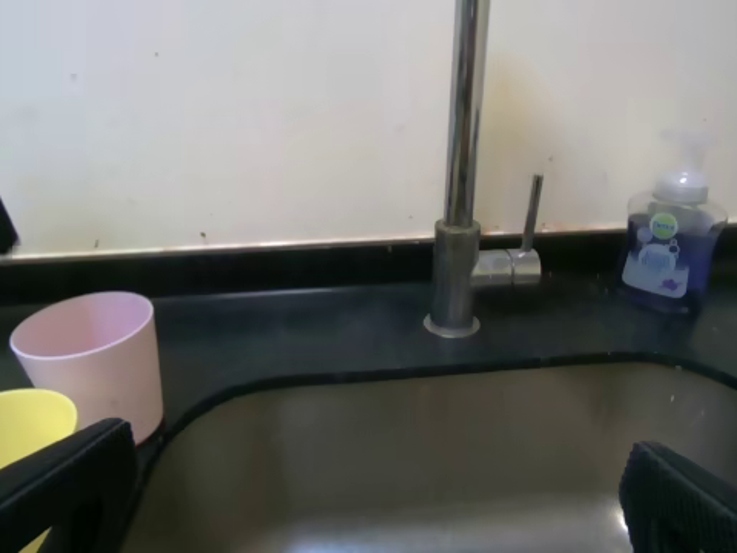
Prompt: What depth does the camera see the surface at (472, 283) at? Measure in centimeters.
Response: 39.0 centimeters or so.

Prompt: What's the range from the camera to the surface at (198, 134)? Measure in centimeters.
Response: It's roughly 42.0 centimeters from the lens.

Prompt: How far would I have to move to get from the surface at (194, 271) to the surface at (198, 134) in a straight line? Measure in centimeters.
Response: 12.1 centimeters

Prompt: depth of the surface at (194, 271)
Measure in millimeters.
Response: The camera is 460 millimeters from the surface at (194, 271).

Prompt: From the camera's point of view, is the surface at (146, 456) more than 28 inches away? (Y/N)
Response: N

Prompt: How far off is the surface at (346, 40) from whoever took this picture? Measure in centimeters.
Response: It's about 39.8 centimeters away.

